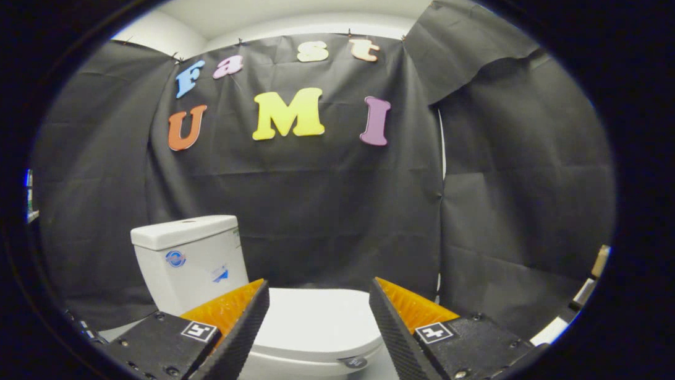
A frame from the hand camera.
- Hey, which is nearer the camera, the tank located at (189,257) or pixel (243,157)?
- I'd say the tank located at (189,257).
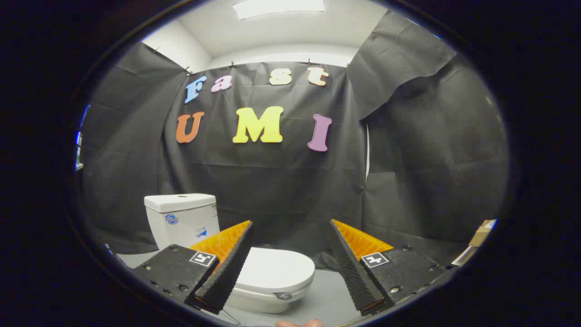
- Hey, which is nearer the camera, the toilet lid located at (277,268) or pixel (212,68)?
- I'd say the toilet lid located at (277,268).
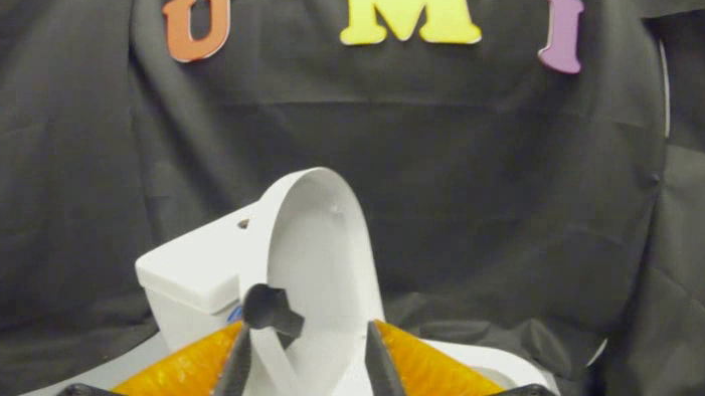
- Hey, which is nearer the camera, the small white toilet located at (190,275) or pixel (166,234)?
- I'd say the small white toilet located at (190,275).
